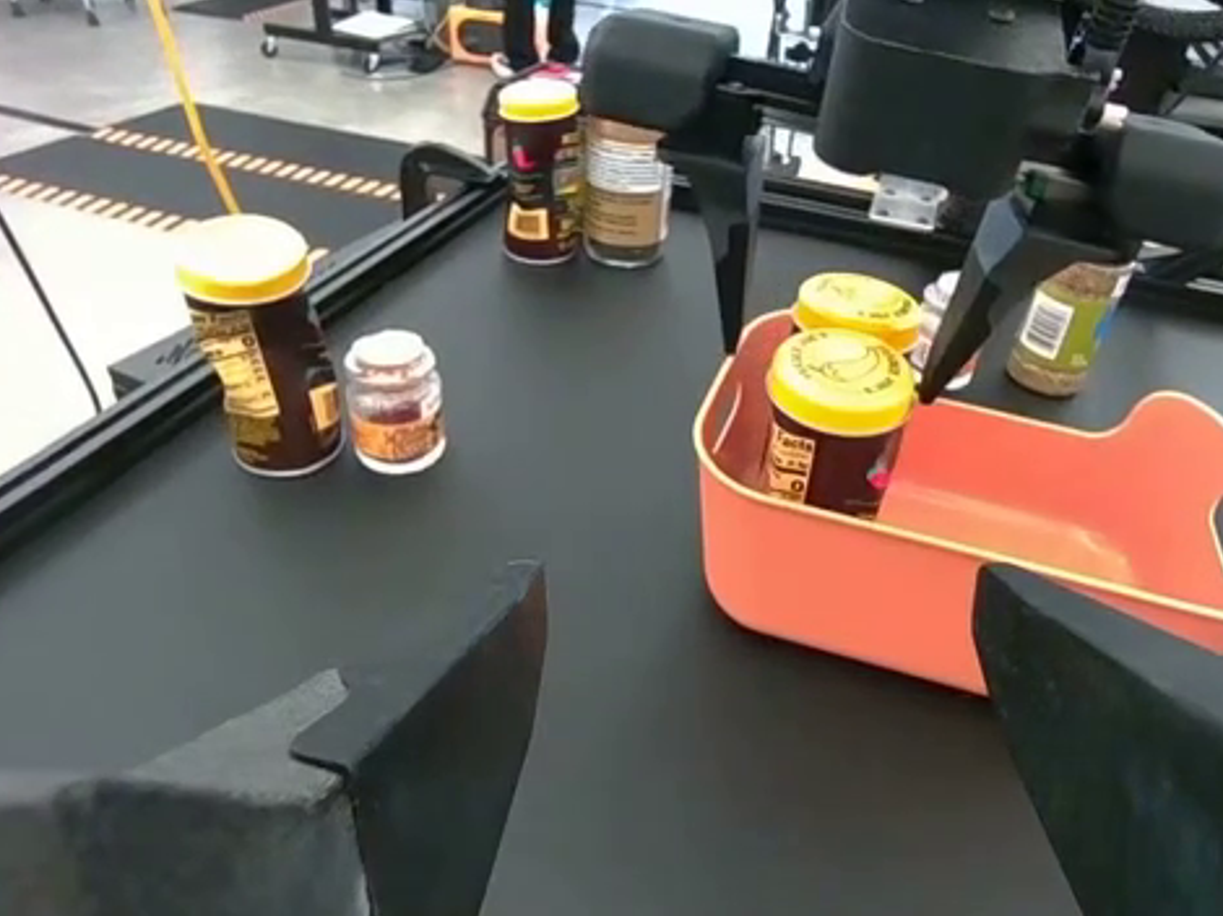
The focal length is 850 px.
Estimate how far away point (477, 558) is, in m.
0.353
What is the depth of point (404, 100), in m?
3.616
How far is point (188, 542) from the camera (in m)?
0.345
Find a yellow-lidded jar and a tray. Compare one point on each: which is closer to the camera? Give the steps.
Yellow-lidded jar: pixel (839, 378), depth: about 27.9 cm
Tray: pixel (1128, 508), depth: about 37.5 cm
Compare the depths: 27.9 < 37.5
Answer: yellow-lidded jar
